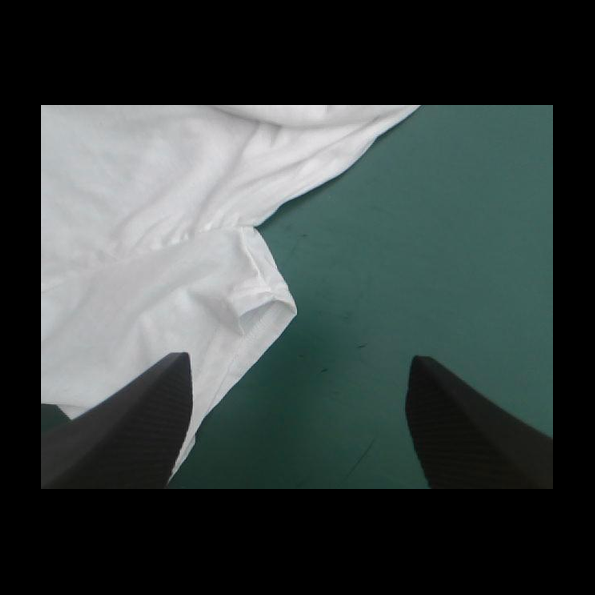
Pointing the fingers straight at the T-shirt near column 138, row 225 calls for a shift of eleven centimetres left and one centimetre up.
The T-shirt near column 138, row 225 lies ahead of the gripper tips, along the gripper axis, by seventeen centimetres.
